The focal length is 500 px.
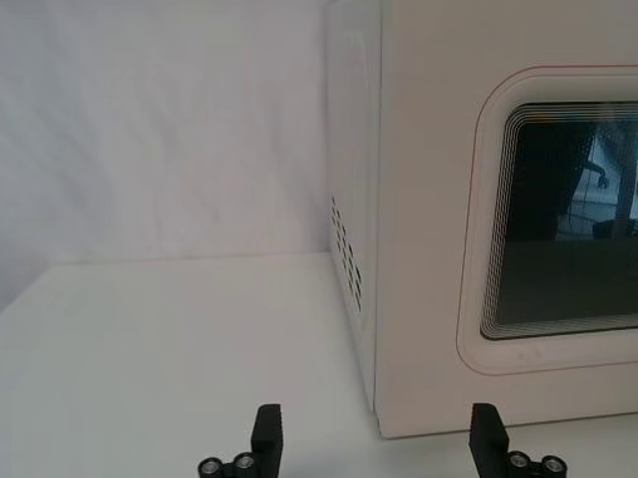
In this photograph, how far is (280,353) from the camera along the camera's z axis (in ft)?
1.286

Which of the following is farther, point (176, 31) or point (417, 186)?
point (176, 31)

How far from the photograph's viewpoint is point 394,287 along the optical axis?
241 millimetres

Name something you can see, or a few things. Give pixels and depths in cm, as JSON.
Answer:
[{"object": "draped white backdrop", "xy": [132, 113], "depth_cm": 49.9}]

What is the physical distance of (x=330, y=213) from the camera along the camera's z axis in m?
0.511

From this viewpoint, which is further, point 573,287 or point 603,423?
point 603,423

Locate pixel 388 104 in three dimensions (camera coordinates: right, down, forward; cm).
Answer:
(2.9, -5.6, 20.7)

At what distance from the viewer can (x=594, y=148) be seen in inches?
8.84

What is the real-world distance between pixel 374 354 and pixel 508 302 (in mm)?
75

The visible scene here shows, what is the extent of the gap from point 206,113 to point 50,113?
5.82 inches

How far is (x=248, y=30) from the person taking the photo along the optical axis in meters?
0.473

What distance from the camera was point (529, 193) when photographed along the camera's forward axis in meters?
0.231

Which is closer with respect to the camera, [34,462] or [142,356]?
[34,462]

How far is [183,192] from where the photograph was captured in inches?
20.96

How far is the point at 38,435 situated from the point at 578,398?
1.081ft

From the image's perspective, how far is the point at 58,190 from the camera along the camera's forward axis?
52.6cm

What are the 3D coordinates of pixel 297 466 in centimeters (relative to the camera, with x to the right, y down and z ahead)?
(-1.3, 13.2, 28.6)

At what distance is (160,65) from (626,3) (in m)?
0.403
